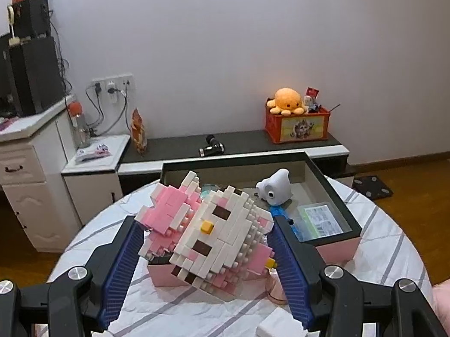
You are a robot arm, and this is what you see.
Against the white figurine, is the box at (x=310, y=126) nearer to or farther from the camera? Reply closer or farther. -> farther
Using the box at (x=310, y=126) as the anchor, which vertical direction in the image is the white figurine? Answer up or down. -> down
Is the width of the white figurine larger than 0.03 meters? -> yes
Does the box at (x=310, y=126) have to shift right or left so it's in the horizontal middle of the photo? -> left
